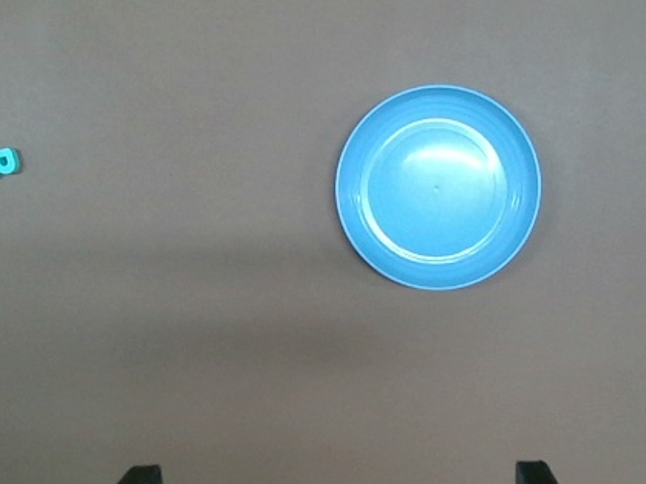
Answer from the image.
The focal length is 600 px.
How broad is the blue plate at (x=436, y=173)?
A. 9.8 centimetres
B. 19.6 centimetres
B
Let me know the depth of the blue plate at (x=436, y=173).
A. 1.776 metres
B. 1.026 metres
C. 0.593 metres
C
